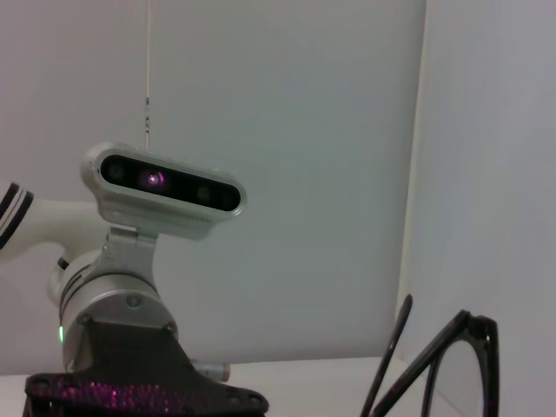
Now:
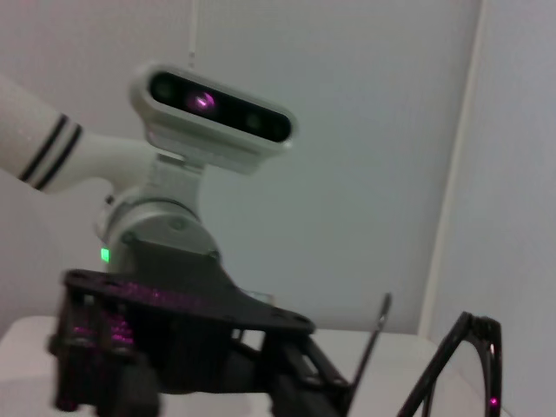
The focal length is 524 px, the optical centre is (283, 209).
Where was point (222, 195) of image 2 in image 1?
[187, 246]
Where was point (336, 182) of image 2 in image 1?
[299, 223]
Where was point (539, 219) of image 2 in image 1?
[493, 245]
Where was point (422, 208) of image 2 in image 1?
[385, 240]
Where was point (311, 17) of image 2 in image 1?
[259, 68]
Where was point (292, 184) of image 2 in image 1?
[256, 229]
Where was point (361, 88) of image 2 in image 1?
[314, 131]
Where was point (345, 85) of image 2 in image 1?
[298, 129]
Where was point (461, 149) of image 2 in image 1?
[416, 181]
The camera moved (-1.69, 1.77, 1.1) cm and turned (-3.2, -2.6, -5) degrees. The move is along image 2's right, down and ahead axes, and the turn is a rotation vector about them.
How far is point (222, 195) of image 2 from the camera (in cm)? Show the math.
Same point in image 1: (187, 246)
Lens distortion: small
With the camera's turn undone = (187, 246) rotated by (3.2, 2.6, 5) degrees = (210, 209)
Shift in y = 209 − 195 = 14 px
Pixels from centre = 209 − 209 = 0 px
Depth = (focal length × move down − pixels from centre × move ahead) / shift = (524 × 1.77 − 0 × 1.1) / 14 = (927.48 − 0) / 14 = 927.48 / 14 = 66.2 cm
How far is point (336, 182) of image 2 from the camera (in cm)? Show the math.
Same point in image 1: (299, 223)
Lens distortion: small
With the camera's turn undone = (299, 223) rotated by (3.2, 2.6, 5) degrees = (323, 196)
Shift in y = 196 − 182 = 14 px
Pixels from centre = 196 − 209 = -13 px
Depth = (focal length × move down − pixels from centre × move ahead) / shift = (524 × 1.77 − (-13) × 1.1) / 14 = (927.48 − (-14.3)) / 14 = 941.78 / 14 = 67.3 cm
